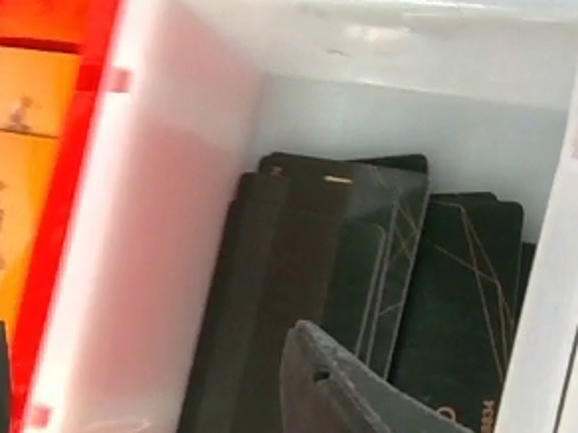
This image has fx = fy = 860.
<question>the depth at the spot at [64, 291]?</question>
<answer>~21.4 cm.</answer>
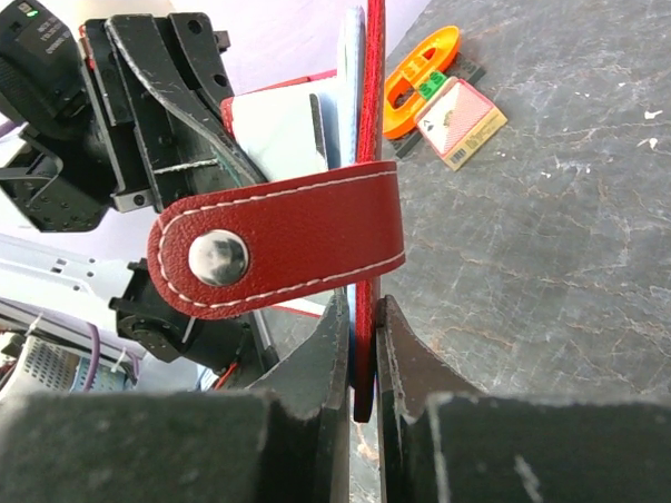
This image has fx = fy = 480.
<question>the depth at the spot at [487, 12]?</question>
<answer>~55.5 cm.</answer>
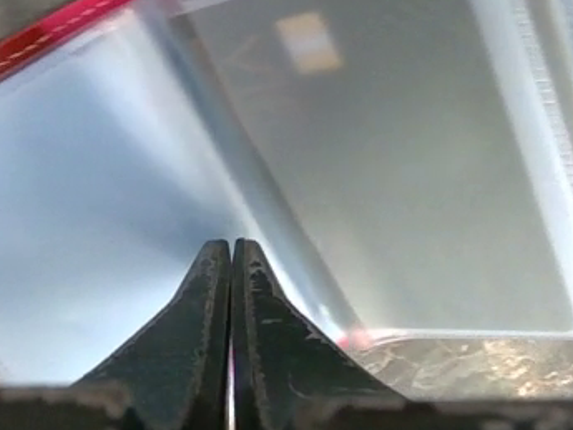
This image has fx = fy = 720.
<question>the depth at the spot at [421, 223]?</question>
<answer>~13.8 cm.</answer>
